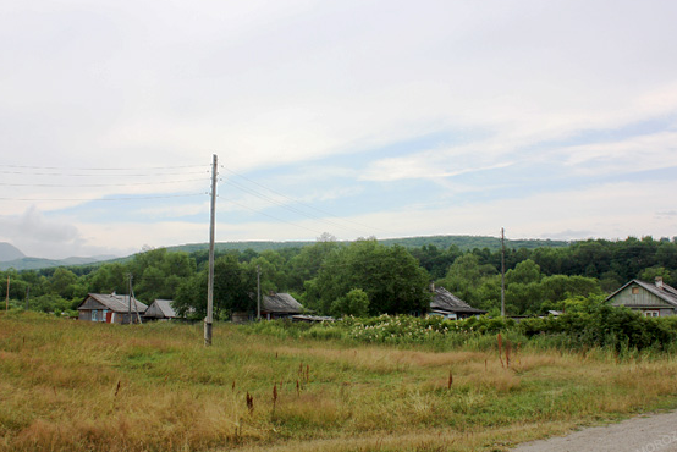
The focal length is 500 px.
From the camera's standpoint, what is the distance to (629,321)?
1959cm

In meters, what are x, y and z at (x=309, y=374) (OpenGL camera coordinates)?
(-0.86, -4.41, -14.54)

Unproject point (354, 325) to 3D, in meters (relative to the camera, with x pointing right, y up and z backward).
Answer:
(0.97, -6.07, -29.99)

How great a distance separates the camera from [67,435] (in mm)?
7506

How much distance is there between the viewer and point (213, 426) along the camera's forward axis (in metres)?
7.95

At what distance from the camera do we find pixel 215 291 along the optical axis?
62.5m

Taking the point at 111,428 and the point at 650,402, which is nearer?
the point at 111,428

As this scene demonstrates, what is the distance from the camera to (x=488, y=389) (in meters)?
12.1

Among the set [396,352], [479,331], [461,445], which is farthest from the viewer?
[479,331]

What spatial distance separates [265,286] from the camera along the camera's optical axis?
68.4 m

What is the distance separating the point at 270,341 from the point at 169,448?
16.8m

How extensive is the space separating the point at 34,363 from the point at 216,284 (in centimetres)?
4992

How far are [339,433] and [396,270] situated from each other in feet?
176

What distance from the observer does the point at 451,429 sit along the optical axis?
8909 millimetres

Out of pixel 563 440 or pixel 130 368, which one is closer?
pixel 563 440

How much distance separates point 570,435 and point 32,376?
1152 centimetres

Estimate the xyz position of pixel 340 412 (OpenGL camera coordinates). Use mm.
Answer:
(28, -3587, -9438)

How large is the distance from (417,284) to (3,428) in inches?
2221

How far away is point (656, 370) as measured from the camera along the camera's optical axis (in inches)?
550

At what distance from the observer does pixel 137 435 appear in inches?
300

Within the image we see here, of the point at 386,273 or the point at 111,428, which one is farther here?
the point at 386,273

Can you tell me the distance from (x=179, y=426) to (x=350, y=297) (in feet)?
151

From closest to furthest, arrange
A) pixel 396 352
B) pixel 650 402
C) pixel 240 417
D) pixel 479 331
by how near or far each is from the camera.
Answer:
pixel 240 417 < pixel 650 402 < pixel 396 352 < pixel 479 331
